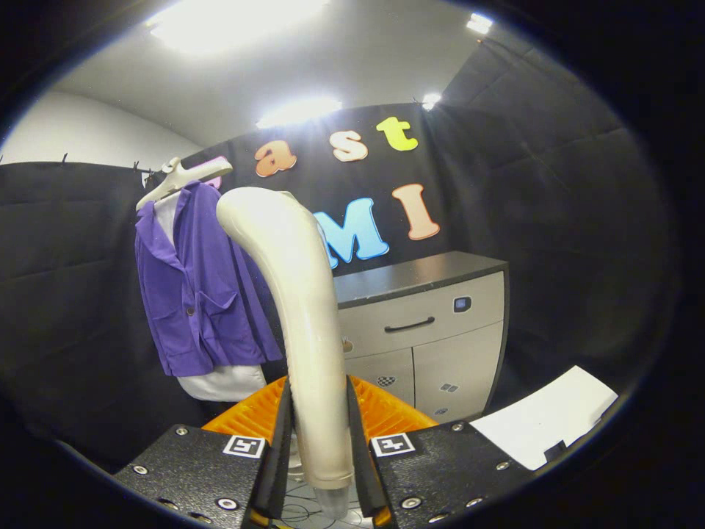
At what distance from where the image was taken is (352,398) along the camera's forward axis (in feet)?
0.334

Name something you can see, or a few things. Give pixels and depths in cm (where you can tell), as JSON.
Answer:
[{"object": "cream-white garment steamer", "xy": [299, 294]}, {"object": "purple shirt", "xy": [197, 294], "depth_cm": 49.5}, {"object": "grey cabinet", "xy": [427, 330], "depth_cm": 51.7}, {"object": "white garment", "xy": [223, 382], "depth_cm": 51.7}, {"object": "white sheet", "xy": [545, 422]}, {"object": "white hanger", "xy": [179, 180]}]

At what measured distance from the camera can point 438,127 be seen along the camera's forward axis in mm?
994

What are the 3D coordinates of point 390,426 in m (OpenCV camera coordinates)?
(0.019, 0.077, 0.078)

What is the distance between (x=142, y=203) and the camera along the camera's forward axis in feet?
1.800

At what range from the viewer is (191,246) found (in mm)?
526

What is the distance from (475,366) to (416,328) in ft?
0.764

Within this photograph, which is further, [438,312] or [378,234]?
[378,234]

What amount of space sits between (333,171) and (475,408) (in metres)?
1.272

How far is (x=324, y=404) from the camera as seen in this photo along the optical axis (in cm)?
9.8

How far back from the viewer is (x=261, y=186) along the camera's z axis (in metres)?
1.130

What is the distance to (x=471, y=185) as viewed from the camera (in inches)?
37.23

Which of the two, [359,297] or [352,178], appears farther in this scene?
[352,178]

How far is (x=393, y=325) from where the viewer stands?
52.0cm

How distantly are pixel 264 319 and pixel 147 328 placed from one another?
880 millimetres

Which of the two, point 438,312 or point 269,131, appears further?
point 269,131

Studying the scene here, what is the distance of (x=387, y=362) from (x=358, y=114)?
1.388 m

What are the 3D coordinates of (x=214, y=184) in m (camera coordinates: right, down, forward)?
(-0.745, -0.525, 1.115)
